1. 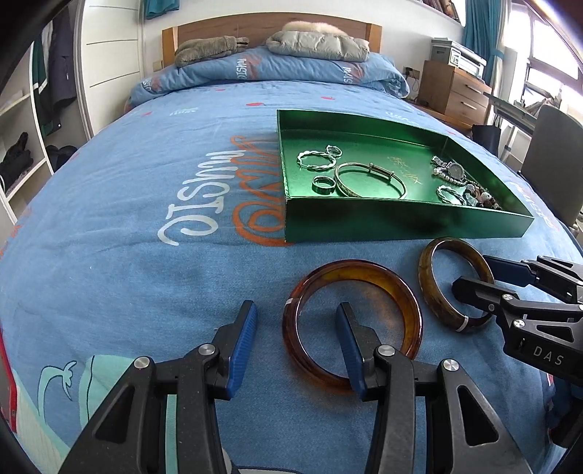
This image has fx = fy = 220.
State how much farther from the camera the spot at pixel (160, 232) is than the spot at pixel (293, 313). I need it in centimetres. Something like 3.8 centimetres.
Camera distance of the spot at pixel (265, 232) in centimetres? 14.9 centimetres.
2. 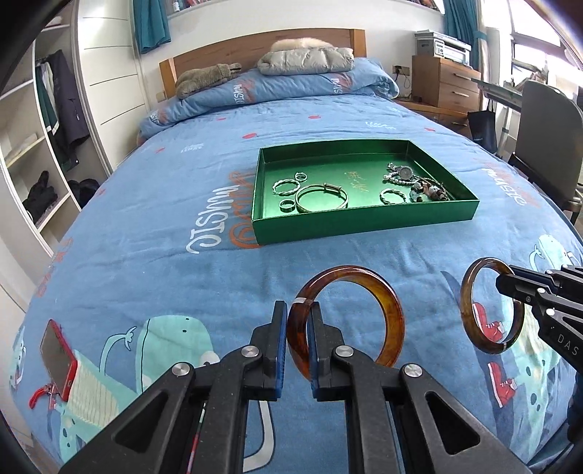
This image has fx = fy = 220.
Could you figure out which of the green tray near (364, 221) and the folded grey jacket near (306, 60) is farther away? the folded grey jacket
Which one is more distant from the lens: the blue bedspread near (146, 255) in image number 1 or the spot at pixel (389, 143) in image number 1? It would be the spot at pixel (389, 143) in image number 1.
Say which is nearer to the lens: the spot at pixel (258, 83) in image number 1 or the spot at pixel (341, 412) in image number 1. That would be the spot at pixel (341, 412) in image number 1.
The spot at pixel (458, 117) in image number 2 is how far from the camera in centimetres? Approximately 120.2 centimetres.
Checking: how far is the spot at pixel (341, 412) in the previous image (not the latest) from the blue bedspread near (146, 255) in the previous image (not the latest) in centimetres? Just about 15.3 centimetres.
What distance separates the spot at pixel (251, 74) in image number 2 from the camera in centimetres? Approximately 98.5 centimetres.
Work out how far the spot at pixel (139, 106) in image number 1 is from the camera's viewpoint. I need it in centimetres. The camera is 69.0 centimetres from the spot at pixel (139, 106) in image number 1.
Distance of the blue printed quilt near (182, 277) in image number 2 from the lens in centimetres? The depth is 22.9 centimetres.
